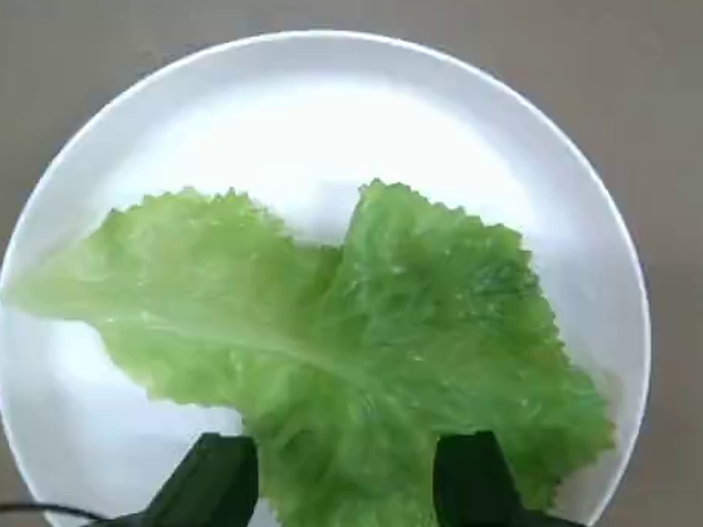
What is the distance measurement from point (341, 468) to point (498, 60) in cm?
12.8

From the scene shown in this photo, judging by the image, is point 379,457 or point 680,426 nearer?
point 379,457

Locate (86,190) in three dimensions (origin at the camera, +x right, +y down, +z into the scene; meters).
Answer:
(-0.072, -0.020, 0.164)

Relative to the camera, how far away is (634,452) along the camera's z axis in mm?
191

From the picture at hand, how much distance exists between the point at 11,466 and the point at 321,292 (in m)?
0.12

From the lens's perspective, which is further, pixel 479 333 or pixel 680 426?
pixel 680 426

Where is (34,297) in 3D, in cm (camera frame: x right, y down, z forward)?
(-8.7, 0.9, 16.7)

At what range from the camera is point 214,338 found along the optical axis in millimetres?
168

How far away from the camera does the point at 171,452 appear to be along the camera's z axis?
0.600 ft

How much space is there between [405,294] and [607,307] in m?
0.06

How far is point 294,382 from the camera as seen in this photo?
170mm

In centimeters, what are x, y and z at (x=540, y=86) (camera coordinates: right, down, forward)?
(5.7, -5.3, 17.4)

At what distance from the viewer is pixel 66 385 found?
6.88 inches

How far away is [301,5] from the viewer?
0.17 m

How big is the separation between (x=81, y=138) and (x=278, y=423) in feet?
0.31

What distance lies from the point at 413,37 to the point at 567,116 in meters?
0.05

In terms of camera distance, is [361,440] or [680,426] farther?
[680,426]

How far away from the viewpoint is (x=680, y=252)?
0.18m

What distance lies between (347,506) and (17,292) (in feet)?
0.36

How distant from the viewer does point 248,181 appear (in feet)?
0.56

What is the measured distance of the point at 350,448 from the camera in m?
0.17
